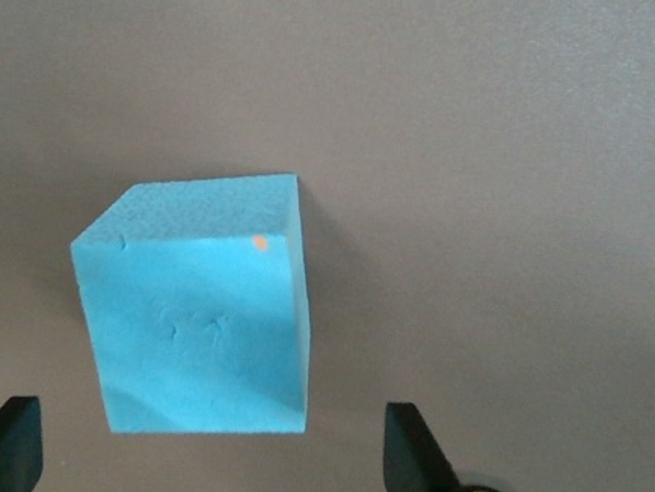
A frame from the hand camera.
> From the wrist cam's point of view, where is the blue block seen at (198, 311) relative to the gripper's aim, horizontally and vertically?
Left: 0.3 centimeters, up: 3.6 centimeters.
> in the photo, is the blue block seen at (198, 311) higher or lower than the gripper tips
Higher.
